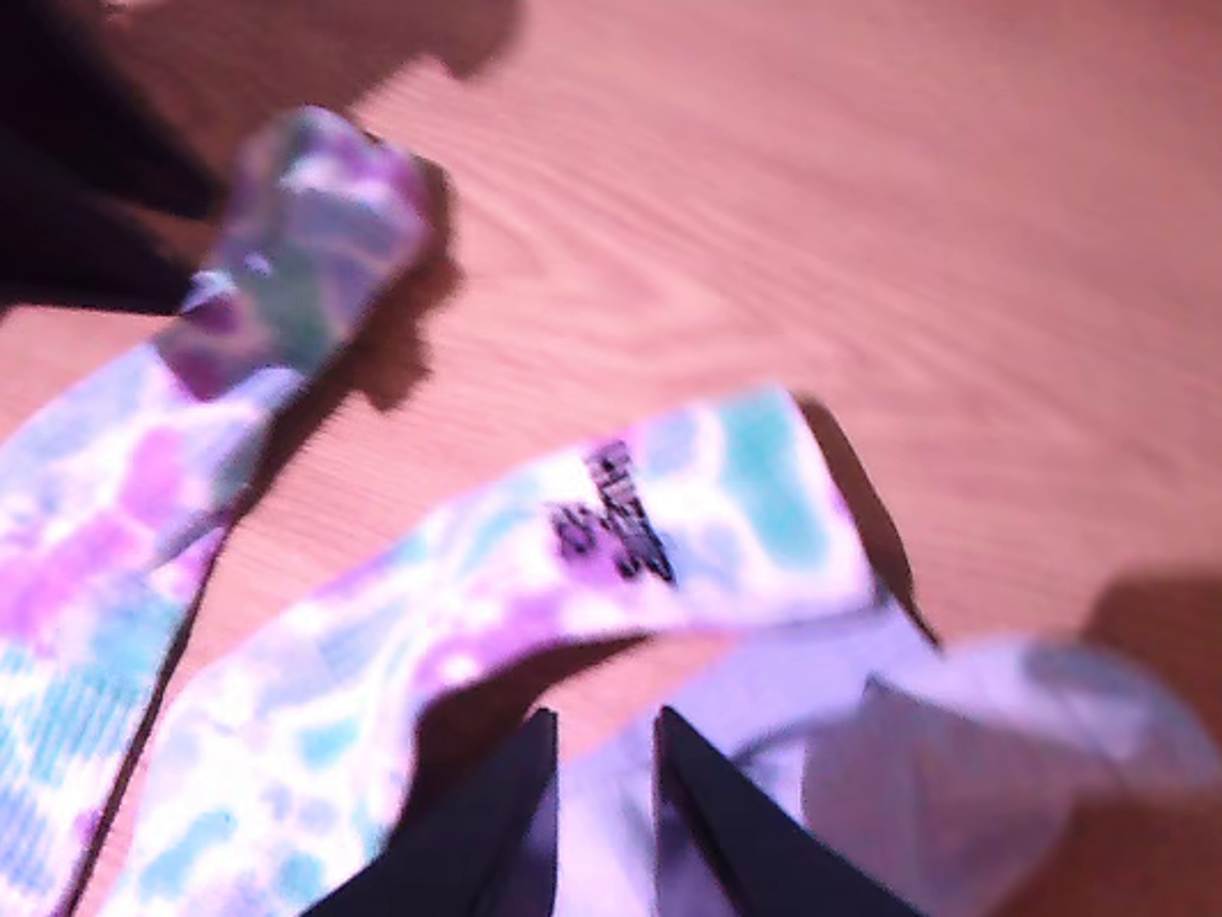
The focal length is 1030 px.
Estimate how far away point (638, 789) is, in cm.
24.9
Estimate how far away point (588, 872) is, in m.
0.249
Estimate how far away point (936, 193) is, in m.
0.278
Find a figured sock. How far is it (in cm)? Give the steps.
Location: (698, 519)
Opposite edges: (133, 842), (822, 463)
Apparent size = √((822 - 133)² + (842 - 463)²) = 786 px
Real size ≈ 20.3 cm
Distance from the camera = focal length × real size / apparent size = 1030 × 20.3 / 786 = 26.6 cm
